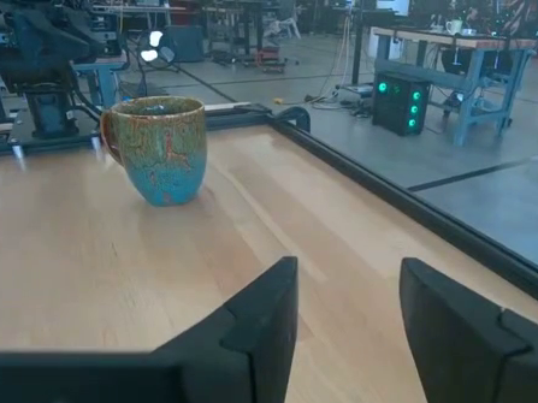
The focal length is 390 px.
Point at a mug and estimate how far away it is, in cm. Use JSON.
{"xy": [151, 126], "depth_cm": 40.8}
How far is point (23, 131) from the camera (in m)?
0.627
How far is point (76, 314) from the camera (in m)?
0.306
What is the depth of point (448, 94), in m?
3.934
